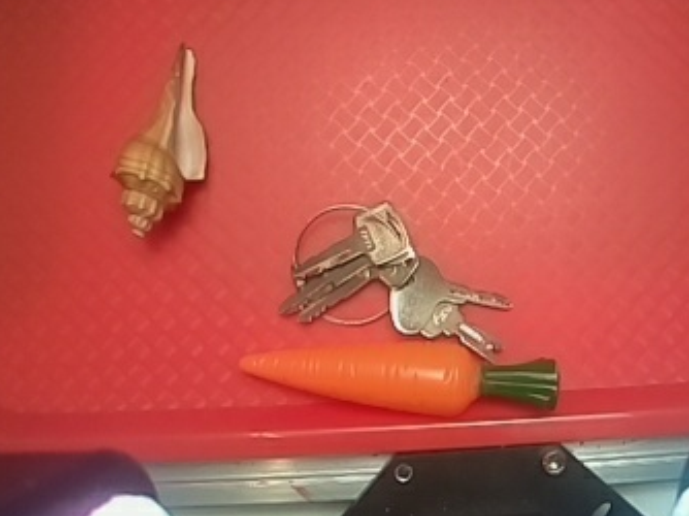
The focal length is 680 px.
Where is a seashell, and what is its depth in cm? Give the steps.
Pixel: (161, 157)
Opposite edges: (142, 130), (205, 165)
Apparent size = √((205 − 142)² + (165 − 130)²) = 72 px
True size ≈ 2.8 cm
Depth = focal length × true size / apparent size = 680 × 2.8 / 72 = 26.4 cm
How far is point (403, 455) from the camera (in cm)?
26.5
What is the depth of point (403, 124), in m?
0.293
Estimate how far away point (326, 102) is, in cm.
29.4
